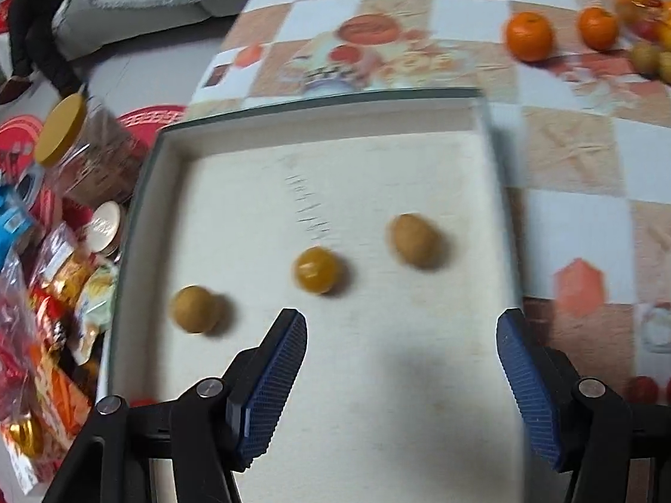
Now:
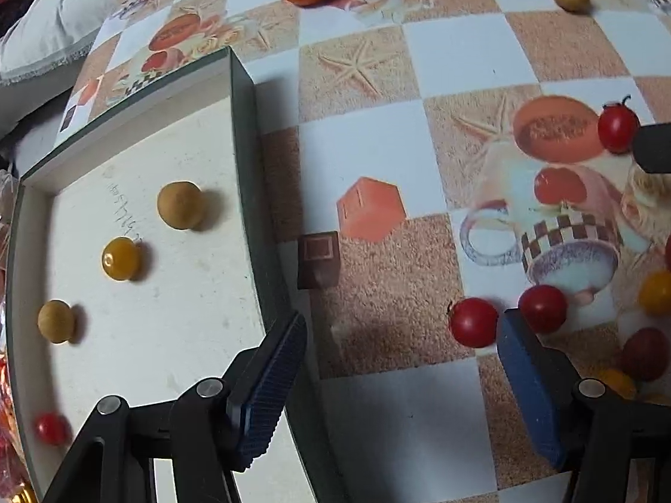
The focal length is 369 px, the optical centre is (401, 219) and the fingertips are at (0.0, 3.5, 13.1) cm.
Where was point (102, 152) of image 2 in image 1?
[282, 135]
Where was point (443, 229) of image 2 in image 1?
[629, 317]
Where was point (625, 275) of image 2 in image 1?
out of view
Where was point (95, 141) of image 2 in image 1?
[282, 122]
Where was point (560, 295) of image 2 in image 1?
out of view
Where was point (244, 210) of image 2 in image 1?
[507, 269]
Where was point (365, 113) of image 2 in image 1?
[583, 197]
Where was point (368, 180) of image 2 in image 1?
[582, 262]
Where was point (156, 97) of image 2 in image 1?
[382, 106]
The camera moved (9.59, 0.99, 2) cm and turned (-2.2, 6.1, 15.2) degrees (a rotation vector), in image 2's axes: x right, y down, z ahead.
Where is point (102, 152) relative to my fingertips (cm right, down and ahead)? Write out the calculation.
In image 1: (282, 135)
Lens distortion: too large to triangulate
Depth by eye ≈ 18.9 cm
Right of the camera ≈ -20.5 cm
Down from the camera ≈ -4.6 cm
Offset = (right, down, depth) − fingertips = (-20.5, -4.6, 18.9) − (0.0, 3.5, 13.1) = (-20.5, -8.1, 5.8) cm
Between the fingers? no
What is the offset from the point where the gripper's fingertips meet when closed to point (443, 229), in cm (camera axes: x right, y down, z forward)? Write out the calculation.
In image 1: (629, 317)
Lens distortion: too large to triangulate
Depth by eye ≈ 16.1 cm
Right of the camera = (x − centre x) × depth / focal length = (443 − 401) × 16.1 / 369 = 1.8 cm
Down from the camera = (y − centre y) × depth / focal length = (229 − 219) × 16.1 / 369 = 0.4 cm
Offset = (right, down, depth) − fingertips = (1.8, 0.4, 16.1) − (0.0, 3.5, 13.1) = (1.8, -3.1, 3.0) cm
Between the fingers? no
